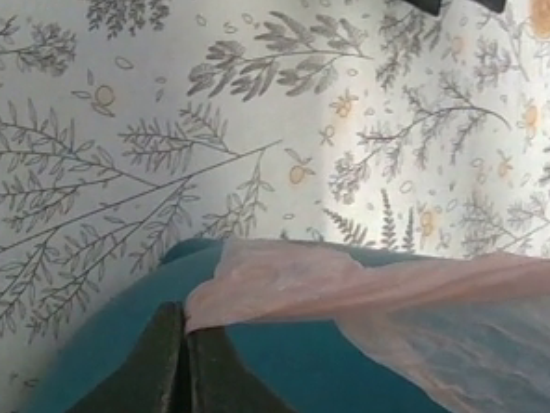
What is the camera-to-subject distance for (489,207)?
48.1cm

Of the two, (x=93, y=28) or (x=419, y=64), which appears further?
(x=419, y=64)

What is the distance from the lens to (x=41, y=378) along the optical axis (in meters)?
0.278

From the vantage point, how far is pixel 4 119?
0.836ft

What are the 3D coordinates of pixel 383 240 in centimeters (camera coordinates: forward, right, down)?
(41.2, 5.4, 1.7)

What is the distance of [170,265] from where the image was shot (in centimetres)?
29.4

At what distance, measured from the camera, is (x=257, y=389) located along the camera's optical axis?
3.99 inches

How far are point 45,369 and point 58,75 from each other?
0.341ft

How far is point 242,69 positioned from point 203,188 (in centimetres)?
5.2

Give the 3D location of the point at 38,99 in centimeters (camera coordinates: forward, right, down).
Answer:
(26.3, -8.0, -3.6)

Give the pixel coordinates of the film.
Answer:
(523, 315)

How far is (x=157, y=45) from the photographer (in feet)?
0.969

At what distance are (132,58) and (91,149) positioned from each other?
37 mm

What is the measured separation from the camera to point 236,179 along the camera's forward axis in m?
0.334

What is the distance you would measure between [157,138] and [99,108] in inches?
1.12

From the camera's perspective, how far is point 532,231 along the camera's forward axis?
52.4cm
